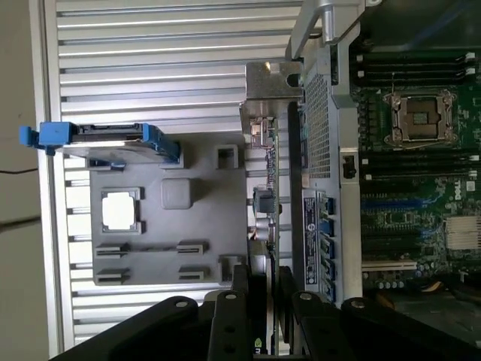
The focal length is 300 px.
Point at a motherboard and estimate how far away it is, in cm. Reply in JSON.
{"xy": [418, 99], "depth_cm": 39.7}
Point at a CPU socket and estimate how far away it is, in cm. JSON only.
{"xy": [422, 114], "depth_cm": 39.7}
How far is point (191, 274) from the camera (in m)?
0.39
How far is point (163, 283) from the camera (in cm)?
41.4
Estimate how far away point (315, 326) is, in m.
0.09
